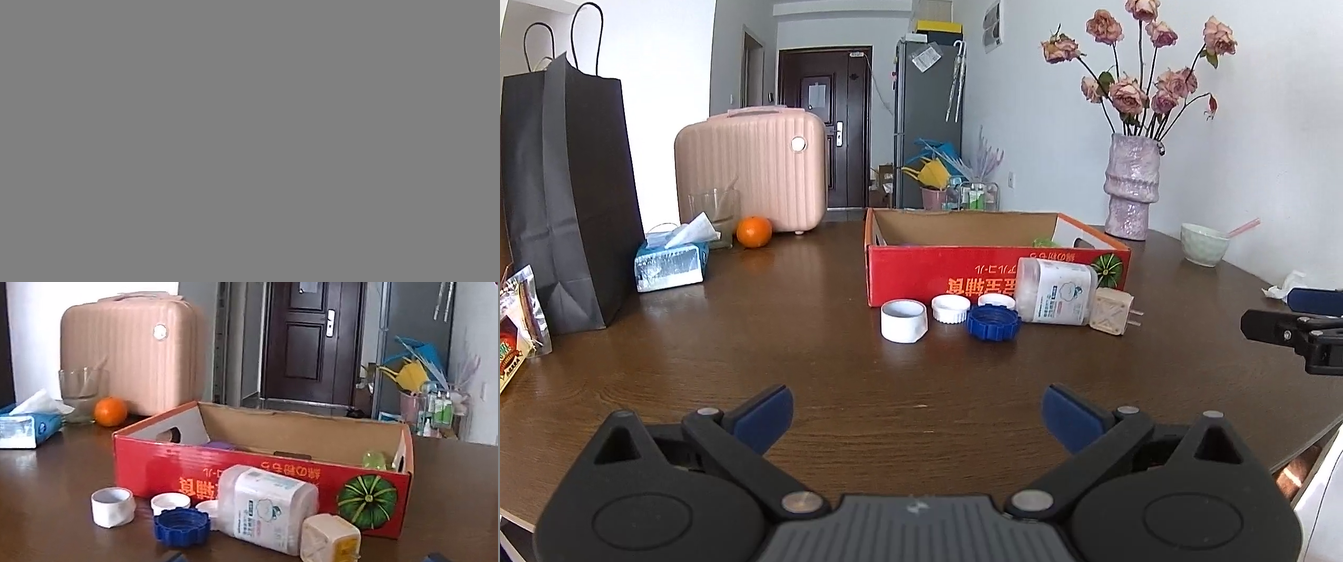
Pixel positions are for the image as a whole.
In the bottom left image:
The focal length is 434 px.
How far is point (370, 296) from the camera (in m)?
4.645
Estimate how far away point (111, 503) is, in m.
0.389
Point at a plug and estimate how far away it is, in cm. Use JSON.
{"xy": [330, 545], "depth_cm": 33.4}
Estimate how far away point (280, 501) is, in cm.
35.7
